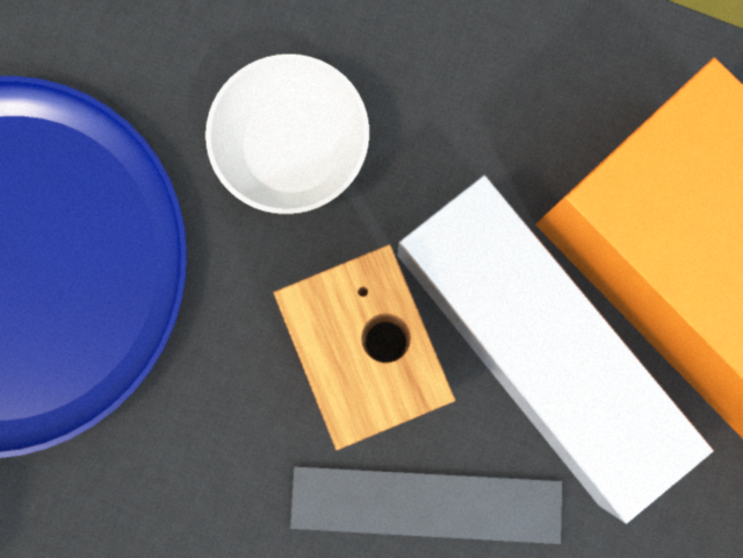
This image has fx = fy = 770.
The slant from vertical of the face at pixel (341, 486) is 90°.
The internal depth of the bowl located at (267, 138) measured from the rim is 0.020 m.
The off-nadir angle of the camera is 6°.
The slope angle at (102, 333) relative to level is 0°.
